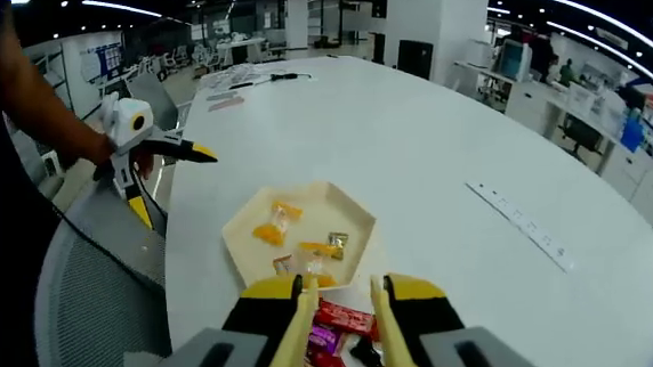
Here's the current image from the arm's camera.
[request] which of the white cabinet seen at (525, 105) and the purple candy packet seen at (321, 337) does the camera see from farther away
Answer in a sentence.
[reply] I think the white cabinet.
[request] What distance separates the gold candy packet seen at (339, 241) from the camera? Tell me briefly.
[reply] 0.334 m, roughly.
